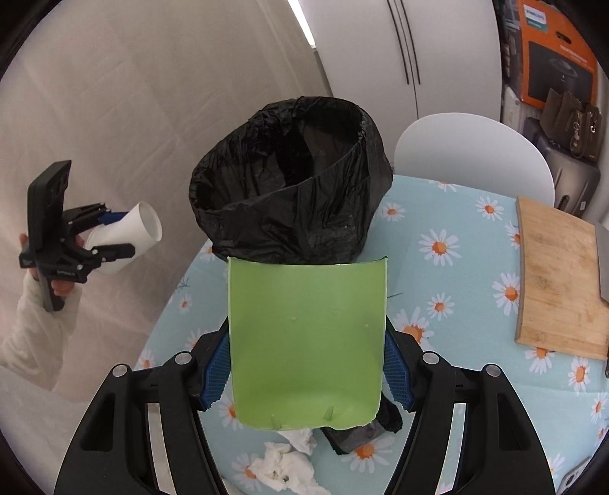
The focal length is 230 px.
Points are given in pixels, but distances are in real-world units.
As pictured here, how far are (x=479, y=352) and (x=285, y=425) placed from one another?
25.6 centimetres

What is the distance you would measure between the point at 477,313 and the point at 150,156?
76.5 centimetres

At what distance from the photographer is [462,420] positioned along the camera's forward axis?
0.170 metres

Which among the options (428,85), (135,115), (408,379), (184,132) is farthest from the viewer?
(428,85)

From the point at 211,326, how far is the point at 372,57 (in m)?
1.355

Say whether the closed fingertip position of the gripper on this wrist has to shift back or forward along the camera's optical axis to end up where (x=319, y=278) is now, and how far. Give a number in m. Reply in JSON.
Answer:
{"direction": "back", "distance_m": 0.032}

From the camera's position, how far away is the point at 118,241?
0.652ft

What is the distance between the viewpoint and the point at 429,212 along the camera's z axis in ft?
1.118

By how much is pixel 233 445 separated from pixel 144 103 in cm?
76.5

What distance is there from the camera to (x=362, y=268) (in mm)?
97

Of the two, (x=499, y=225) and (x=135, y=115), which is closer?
(x=499, y=225)

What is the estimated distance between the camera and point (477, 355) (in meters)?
0.206

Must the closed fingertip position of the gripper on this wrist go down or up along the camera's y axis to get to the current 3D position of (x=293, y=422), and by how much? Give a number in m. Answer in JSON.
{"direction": "down", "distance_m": 0.041}

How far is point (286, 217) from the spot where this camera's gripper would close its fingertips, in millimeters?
94

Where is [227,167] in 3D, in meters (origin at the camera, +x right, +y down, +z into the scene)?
(-0.121, -0.134, 0.338)

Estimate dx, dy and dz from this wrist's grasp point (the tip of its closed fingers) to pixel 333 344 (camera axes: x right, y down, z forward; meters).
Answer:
(0.011, 0.002, -0.037)

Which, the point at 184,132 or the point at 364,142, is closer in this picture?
the point at 364,142

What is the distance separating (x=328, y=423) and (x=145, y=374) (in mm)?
82

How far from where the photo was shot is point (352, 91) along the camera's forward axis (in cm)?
111.4

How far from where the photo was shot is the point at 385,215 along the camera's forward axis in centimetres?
36.9

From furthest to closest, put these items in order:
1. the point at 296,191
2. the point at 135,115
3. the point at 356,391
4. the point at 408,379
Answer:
the point at 135,115
the point at 296,191
the point at 356,391
the point at 408,379

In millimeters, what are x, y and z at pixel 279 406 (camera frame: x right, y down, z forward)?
(-11, 68, 88)

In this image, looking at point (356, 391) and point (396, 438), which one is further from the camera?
point (396, 438)

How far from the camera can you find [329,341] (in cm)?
9.3

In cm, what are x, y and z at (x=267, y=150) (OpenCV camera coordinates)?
(-6.1, -17.2, 36.3)

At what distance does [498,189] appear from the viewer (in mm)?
356

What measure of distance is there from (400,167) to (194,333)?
55.1 centimetres
